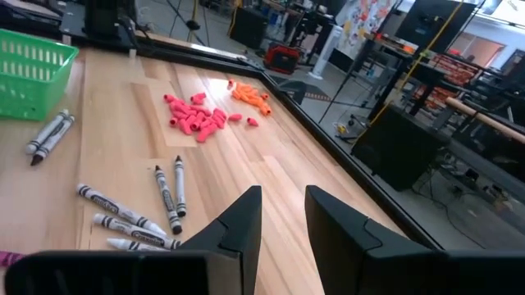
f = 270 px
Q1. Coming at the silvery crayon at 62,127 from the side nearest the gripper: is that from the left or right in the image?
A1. right

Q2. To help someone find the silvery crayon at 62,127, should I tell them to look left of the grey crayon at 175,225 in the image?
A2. yes

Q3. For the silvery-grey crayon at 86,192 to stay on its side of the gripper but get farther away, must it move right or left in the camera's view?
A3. left

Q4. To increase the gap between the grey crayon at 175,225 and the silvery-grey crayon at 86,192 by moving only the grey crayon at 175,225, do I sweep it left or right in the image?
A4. right

